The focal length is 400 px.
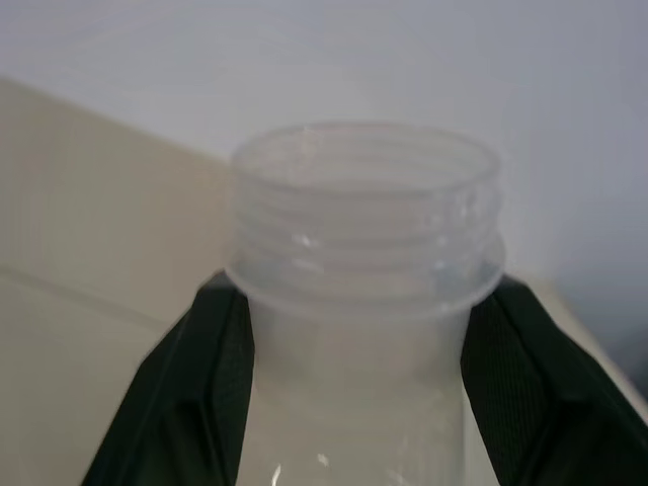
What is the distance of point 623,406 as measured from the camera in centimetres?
6.2

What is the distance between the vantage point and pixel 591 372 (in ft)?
0.20

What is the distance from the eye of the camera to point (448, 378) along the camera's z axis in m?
0.09

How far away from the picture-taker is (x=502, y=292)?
2.94 inches

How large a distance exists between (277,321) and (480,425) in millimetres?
42

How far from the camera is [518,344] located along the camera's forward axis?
6.5 cm

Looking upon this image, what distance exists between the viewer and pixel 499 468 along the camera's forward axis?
0.07m

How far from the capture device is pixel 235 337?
6.7 cm

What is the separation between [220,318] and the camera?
67mm

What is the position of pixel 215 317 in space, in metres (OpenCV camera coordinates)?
(-0.017, 0.013, 0.067)

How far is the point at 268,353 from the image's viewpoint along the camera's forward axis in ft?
0.27

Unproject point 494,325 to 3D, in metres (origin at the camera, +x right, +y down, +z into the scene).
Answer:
(0.031, 0.015, 0.071)

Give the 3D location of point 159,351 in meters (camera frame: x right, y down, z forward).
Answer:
(-0.025, 0.017, 0.064)
